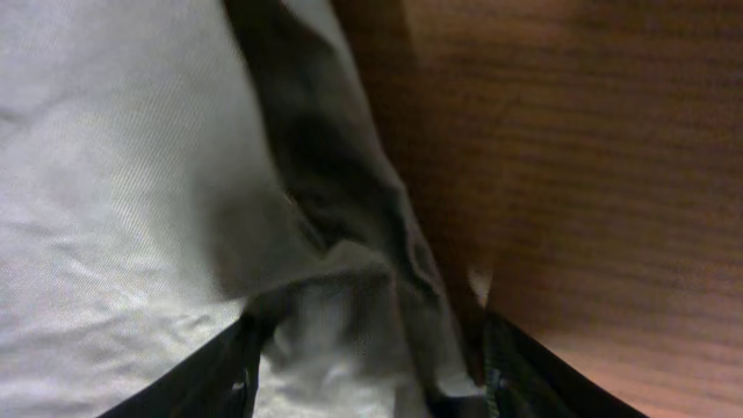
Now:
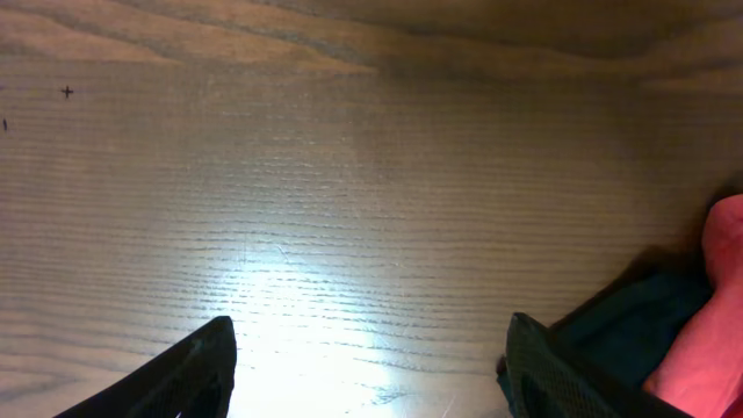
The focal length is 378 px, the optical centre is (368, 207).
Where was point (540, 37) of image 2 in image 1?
out of view
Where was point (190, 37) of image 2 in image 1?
out of view
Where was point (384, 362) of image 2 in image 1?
out of view
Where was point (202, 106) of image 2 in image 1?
out of view
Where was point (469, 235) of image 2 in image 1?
out of view
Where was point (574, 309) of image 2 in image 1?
out of view
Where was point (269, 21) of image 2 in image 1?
out of view
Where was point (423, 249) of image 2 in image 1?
[662, 347]
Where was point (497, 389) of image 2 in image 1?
out of view
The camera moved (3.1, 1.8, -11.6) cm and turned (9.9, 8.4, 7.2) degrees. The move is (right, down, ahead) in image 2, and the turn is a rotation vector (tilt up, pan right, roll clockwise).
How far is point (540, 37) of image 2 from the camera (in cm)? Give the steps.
In image 1: out of view, so can't triangulate
Depth by eye ~ 19.5 cm
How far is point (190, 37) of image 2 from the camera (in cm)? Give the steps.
In image 1: out of view, so can't triangulate
Depth by eye ~ 19.1 cm
